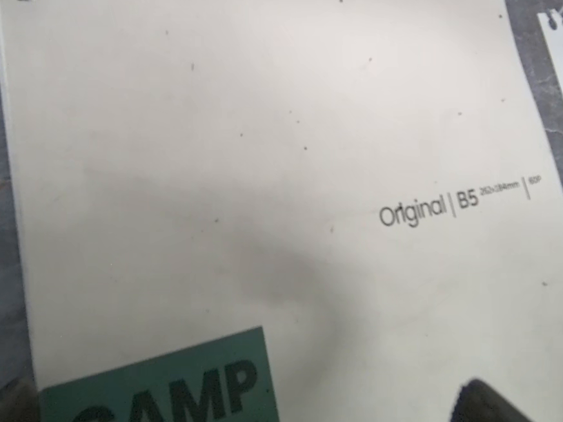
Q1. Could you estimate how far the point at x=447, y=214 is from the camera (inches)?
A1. About 6.1 inches from the camera.

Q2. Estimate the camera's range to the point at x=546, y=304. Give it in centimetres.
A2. 17.2 centimetres or so.

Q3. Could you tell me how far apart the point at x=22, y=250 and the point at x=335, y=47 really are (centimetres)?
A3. That's roughly 10.9 centimetres.

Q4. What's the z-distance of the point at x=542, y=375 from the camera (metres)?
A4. About 0.166 metres from the camera.

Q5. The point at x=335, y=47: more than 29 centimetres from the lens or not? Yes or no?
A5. No

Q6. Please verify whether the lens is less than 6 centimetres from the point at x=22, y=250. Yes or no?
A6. No

